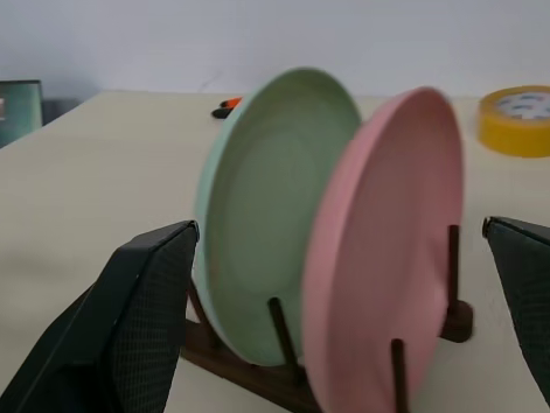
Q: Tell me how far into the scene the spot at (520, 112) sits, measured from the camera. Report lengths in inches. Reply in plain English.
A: Looking through the camera, the spot at (520, 112) is about 19.6 in away.
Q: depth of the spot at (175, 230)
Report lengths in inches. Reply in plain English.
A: The spot at (175, 230) sits 3.7 in from the camera.
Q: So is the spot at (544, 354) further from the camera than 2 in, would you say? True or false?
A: true
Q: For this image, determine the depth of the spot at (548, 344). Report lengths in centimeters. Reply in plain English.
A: The distance from the camera to the spot at (548, 344) is 7.9 cm.
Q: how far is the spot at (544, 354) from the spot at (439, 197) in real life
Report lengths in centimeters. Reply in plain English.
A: A string stretched from the spot at (439, 197) to the spot at (544, 354) would measure 24.2 cm.
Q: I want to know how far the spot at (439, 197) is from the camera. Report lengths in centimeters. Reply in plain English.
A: In camera coordinates, the spot at (439, 197) has a depth of 31.2 cm.
